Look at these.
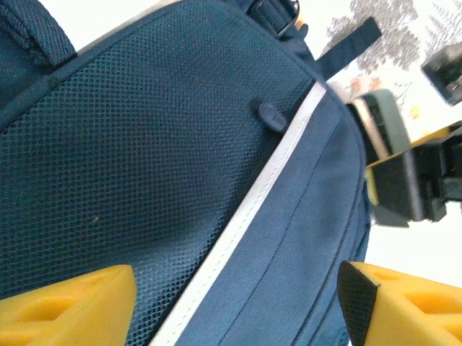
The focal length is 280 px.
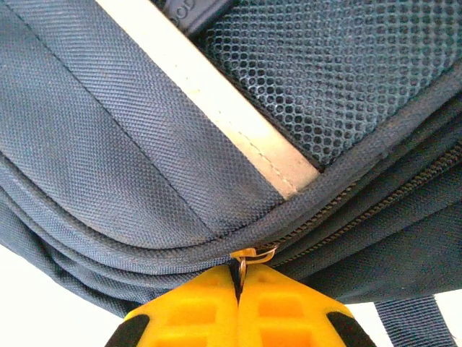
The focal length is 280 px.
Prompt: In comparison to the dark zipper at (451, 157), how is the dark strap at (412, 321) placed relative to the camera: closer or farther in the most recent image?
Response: Farther

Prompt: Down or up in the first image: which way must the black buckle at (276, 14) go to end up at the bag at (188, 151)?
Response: Down

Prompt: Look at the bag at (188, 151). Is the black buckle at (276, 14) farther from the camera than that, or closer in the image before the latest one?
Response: Farther

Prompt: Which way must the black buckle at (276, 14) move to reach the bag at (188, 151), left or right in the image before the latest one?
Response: Left

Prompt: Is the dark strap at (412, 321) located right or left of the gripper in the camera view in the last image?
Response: Right

